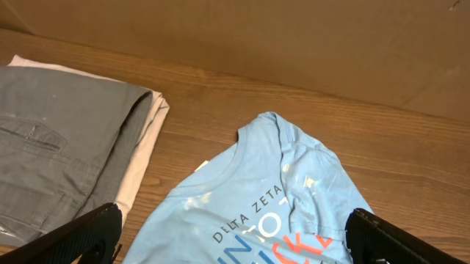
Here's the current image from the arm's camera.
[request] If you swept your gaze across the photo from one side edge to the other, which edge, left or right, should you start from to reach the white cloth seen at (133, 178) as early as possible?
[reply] left
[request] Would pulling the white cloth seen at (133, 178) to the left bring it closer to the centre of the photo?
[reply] no
